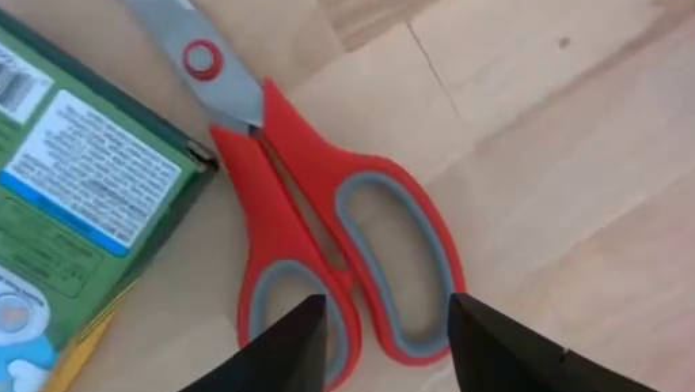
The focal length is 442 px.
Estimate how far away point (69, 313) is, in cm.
10.7
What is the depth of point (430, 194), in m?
0.14
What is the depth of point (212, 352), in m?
0.14
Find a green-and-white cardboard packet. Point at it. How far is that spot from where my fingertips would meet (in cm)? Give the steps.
Where the fingertips would meet: pixel (388, 311), depth ≈ 10.9 cm
Green-and-white cardboard packet: pixel (23, 192), depth ≈ 10.3 cm
Forward = object depth - fingertip depth = 10.3 - 10.9 = -0.6 cm
Right of the fingertips ≈ -8.6 cm
Down from the fingertips ≈ -2.9 cm
Straight-line distance = √(forward² + right² + down²) = √((-0.6)² + (-8.6)² + (-2.9)²) = 9.1 cm
